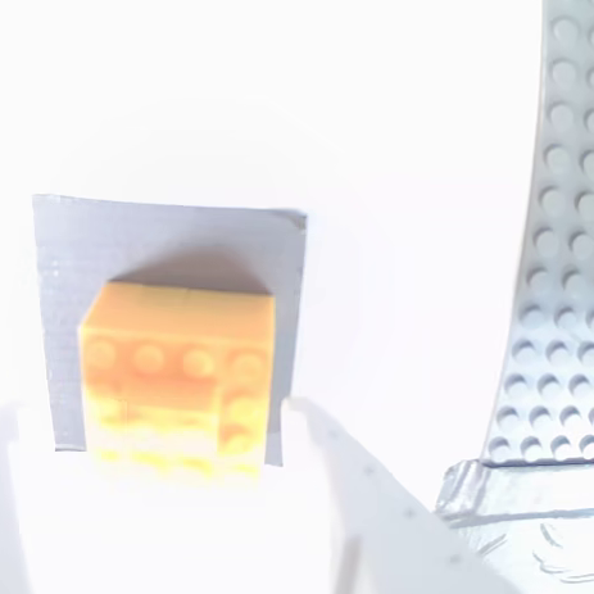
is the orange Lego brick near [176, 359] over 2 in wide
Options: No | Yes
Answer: No
